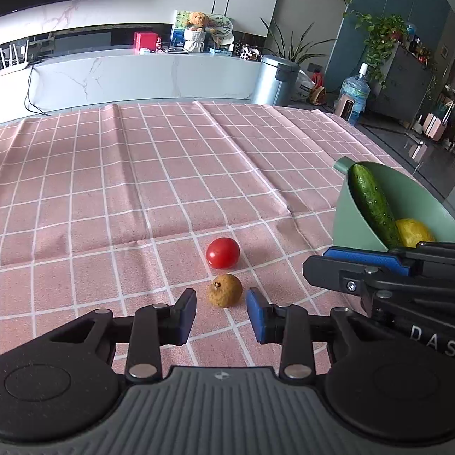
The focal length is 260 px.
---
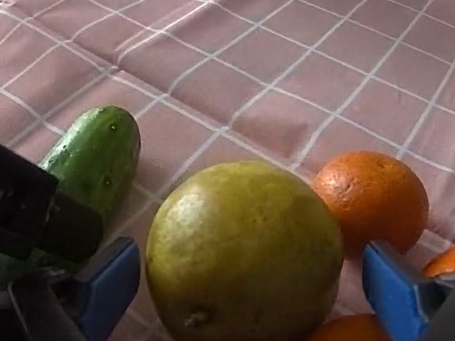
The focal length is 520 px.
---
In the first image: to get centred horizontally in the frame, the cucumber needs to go left.
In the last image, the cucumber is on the left.
